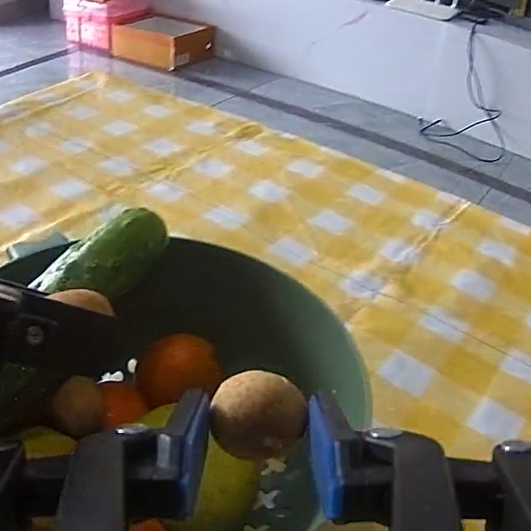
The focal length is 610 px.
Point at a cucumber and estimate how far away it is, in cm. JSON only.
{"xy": [122, 250], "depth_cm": 26.5}
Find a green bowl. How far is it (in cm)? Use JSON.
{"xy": [262, 320], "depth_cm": 30.3}
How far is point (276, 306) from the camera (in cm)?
29.6
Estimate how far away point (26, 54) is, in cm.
206.0
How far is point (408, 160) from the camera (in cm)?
147.9
